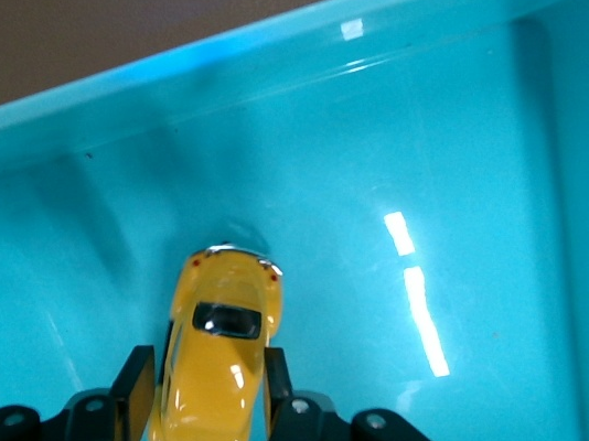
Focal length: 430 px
> alignment move for the yellow beetle car?
Roughly 0.7 centimeters to the right and 2.8 centimeters up.
